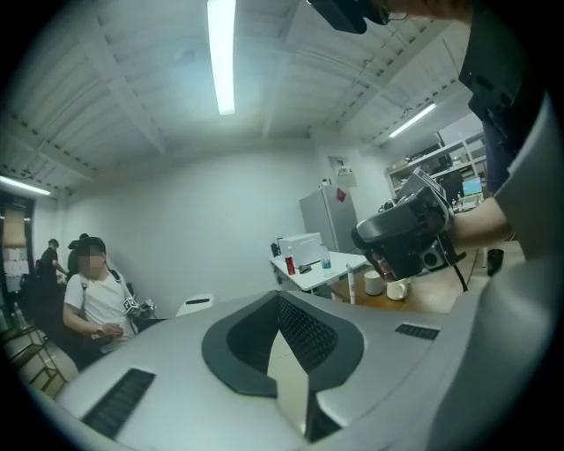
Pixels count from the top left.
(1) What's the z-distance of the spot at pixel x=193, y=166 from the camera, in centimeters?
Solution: 176.9 cm
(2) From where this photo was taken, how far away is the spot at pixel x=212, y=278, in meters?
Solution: 1.642 m
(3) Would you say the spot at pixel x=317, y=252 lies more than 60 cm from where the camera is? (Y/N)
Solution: Y
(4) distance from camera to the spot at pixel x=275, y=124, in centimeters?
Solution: 210.0 cm
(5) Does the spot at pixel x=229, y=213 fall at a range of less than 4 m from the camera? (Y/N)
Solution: Y
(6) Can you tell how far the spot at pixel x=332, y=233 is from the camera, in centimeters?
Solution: 149.5 cm
